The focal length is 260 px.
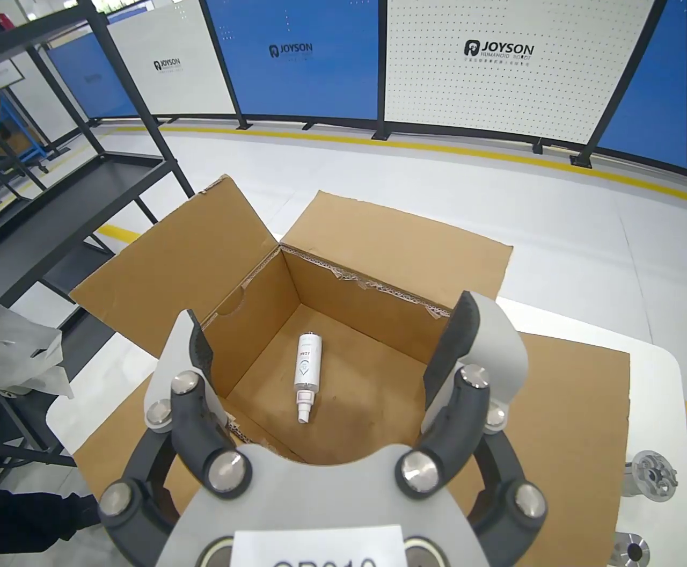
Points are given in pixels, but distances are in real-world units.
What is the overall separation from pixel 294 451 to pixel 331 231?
325 mm

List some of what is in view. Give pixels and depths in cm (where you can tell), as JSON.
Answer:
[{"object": "crumpled clear plastic bag", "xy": [28, 348]}, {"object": "open cardboard box", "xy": [177, 267], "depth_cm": 31.7}, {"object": "white spray bottle", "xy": [307, 366], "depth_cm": 40.6}]

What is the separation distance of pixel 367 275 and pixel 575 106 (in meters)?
2.23

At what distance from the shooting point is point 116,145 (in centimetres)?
284.3

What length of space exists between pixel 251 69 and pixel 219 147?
73.7 centimetres

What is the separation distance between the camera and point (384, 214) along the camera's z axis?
418 millimetres

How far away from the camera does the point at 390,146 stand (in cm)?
207.1

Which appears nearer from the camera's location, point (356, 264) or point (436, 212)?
point (356, 264)

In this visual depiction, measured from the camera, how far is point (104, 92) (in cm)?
303.6

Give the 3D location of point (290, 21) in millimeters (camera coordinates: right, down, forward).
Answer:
(-268, -1986, 1790)

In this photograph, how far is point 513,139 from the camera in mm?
1796

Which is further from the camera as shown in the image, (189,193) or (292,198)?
(292,198)

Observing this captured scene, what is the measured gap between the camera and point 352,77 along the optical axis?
1930mm

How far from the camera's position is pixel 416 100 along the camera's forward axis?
1.87 m

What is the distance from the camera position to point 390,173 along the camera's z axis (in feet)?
6.03

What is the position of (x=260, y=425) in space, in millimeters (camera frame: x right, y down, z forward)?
(-102, 206, 401)

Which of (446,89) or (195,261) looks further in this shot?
(446,89)

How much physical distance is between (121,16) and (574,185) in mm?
4066
